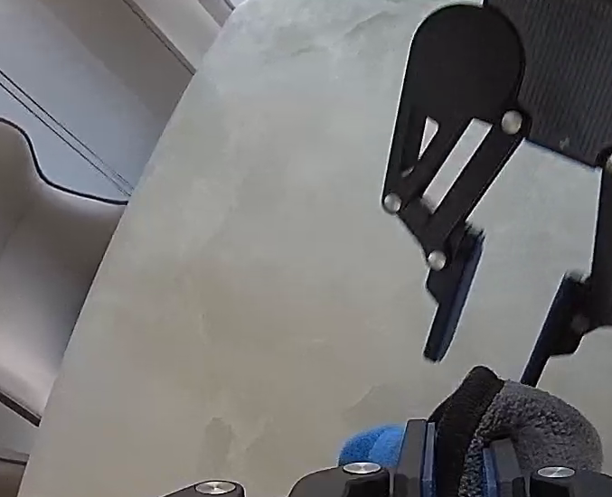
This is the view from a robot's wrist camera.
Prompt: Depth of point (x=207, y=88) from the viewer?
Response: 31.4 inches

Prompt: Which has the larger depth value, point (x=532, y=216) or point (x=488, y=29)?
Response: point (x=532, y=216)

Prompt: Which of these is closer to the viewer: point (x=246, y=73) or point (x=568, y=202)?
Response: point (x=568, y=202)

